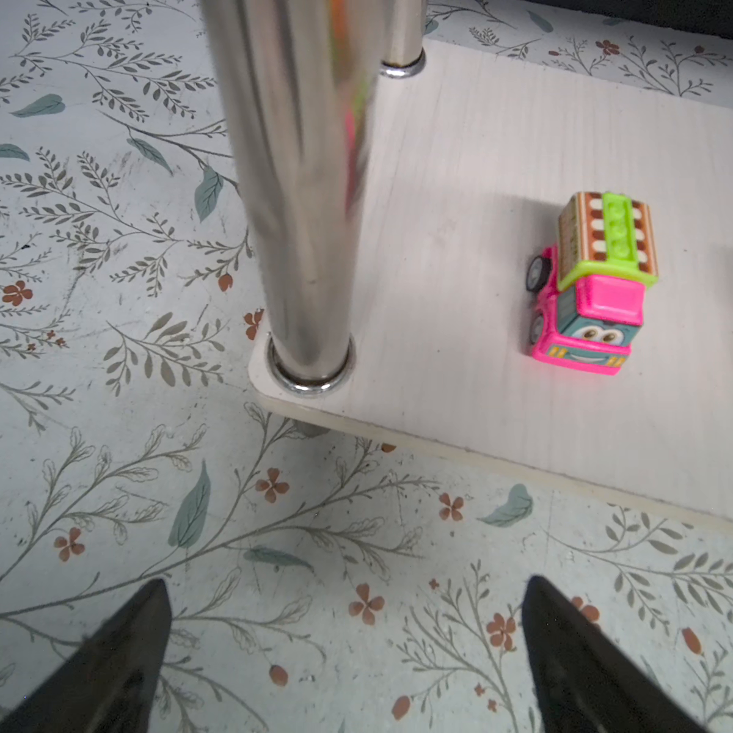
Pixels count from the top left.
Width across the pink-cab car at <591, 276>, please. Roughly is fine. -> 4 cm.
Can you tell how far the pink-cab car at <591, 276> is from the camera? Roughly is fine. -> 13 cm.
